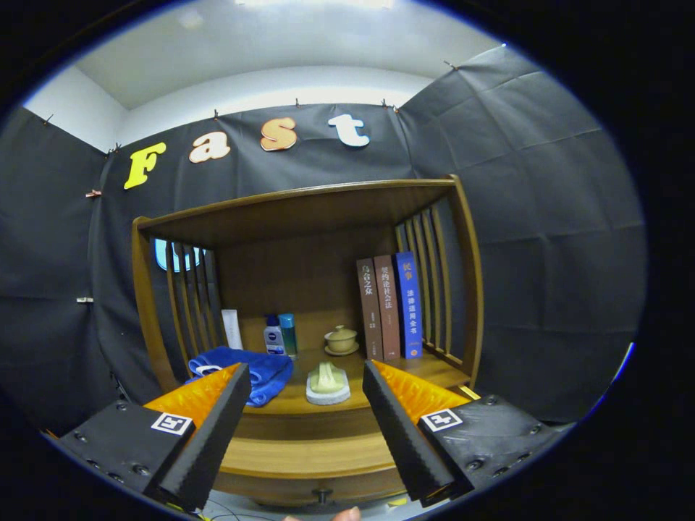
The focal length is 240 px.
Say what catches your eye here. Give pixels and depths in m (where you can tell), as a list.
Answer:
- lidded cup (340, 341): 0.553 m
- blue towel (257, 373): 0.345 m
- small dark knob (322, 496)
- white dish (327, 384): 0.335 m
- white tube (232, 329): 0.539 m

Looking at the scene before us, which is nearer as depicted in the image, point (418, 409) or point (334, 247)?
point (418, 409)

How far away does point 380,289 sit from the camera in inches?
19.95

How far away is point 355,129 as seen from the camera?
3.748 ft

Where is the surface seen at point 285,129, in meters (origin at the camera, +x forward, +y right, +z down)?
(1.071, -0.298, -0.827)

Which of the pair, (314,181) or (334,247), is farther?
(314,181)

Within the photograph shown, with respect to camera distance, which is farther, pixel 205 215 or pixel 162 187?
pixel 162 187

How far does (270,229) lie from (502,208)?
0.869 metres

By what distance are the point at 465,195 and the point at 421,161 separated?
0.362 meters

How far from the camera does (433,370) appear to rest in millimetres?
401

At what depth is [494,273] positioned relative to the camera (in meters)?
0.849

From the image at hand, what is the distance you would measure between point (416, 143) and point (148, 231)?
1.340 meters

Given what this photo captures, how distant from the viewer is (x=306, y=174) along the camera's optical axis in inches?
41.29

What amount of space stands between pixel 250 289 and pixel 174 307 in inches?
10.61

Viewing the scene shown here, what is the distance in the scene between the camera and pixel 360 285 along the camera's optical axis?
504mm

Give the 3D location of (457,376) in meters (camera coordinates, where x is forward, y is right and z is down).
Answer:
(0.350, 0.214, 0.235)

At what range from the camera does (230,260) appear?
0.630 m

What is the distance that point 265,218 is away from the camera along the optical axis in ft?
1.393
